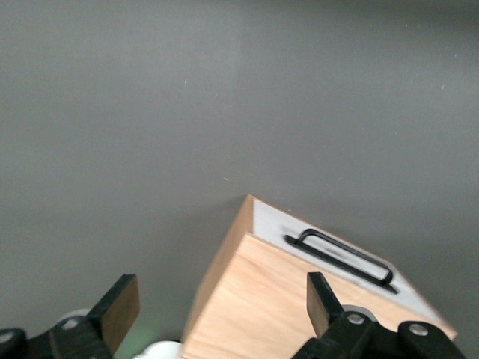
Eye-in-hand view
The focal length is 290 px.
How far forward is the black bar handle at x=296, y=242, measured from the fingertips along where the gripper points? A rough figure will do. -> 28 cm
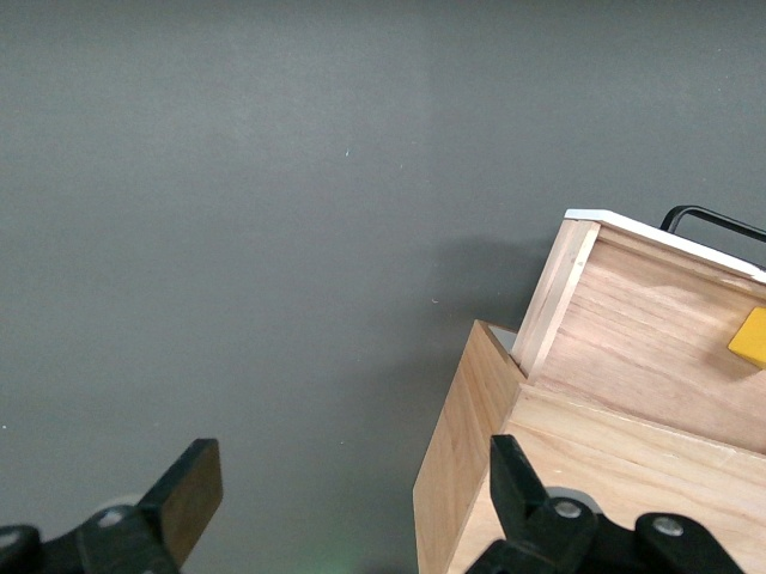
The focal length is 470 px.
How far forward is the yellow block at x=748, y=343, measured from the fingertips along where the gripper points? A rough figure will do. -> 26 cm
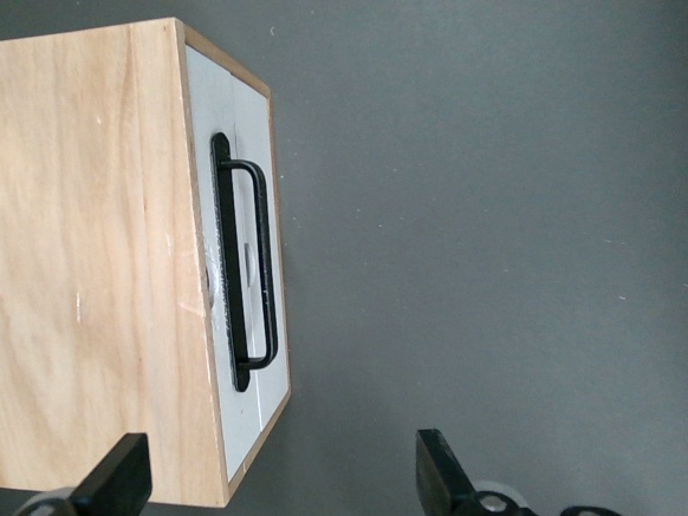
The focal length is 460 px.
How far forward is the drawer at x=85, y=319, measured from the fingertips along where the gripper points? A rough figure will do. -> 17 cm
